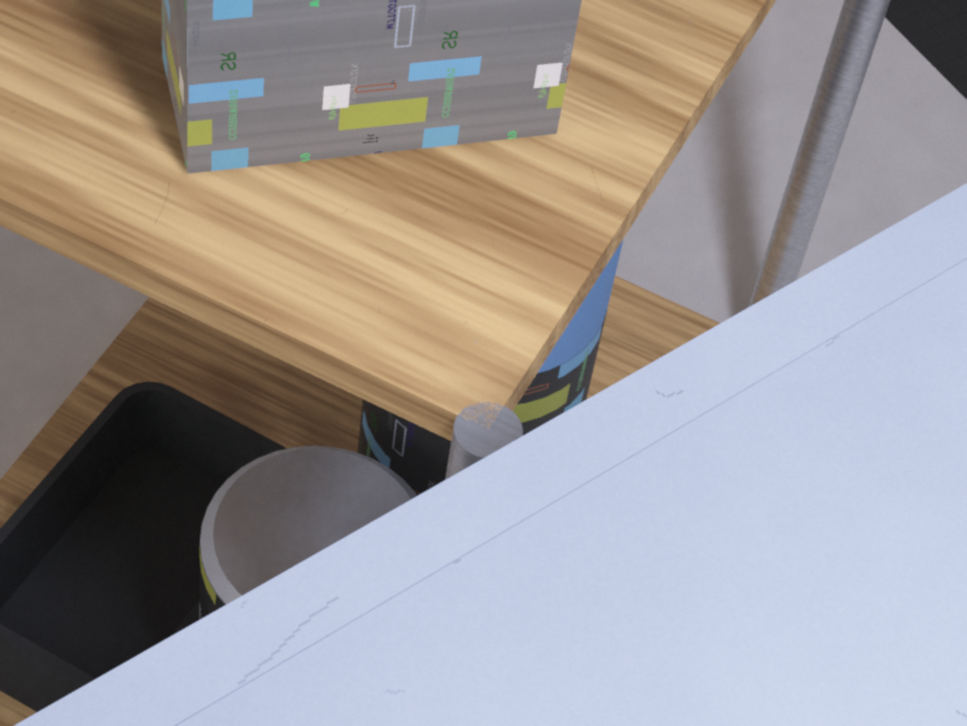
Straight-line distance, the point at (216,517) to the point at (130,492) in cm? Tell me briefly. -> approx 13.9 centimetres
At what distance from the camera does the point at (654,667) appear in cm? Tell me briefly. -> Maybe 29.0 centimetres.
How far away does the point at (594,305) sit from the point where this was shot in cm? Answer in a sentence. -> The camera is 69.4 centimetres from the point at (594,305).
Let me know the depth of the point at (708,577). (in cm) Tell me briefly. -> Roughly 30.0 centimetres from the viewpoint.
Tell me which of the point at (757,197) and the point at (130,492) is more distant from the lens. Answer in a sentence. -> That's the point at (757,197).
Are the camera and the point at (434,233) separated by more than 60 centimetres? Yes or no? -> no
Checking: how far is the point at (757,197) from the point at (708,577) in cm? Answer in a sentence. -> They're about 69.1 centimetres apart.
